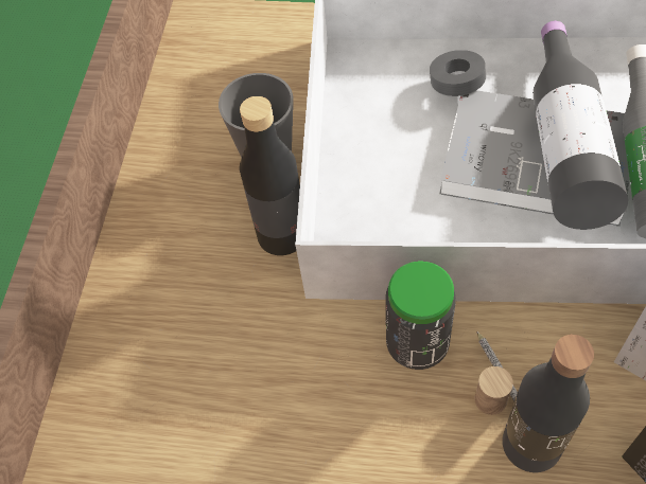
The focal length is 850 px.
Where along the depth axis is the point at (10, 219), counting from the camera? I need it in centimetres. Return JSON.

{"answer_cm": 210.8}

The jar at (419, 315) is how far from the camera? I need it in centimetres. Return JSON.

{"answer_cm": 80.0}

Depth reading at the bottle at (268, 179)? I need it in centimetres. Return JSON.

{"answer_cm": 86.5}

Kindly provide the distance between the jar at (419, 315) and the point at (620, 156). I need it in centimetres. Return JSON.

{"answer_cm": 36.1}

